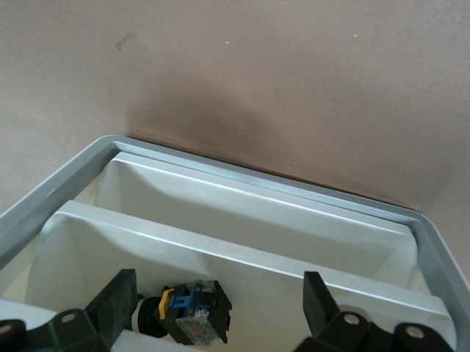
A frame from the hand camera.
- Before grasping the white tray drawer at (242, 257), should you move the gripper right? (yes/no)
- yes
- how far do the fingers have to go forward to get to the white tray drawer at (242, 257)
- 0.9 cm
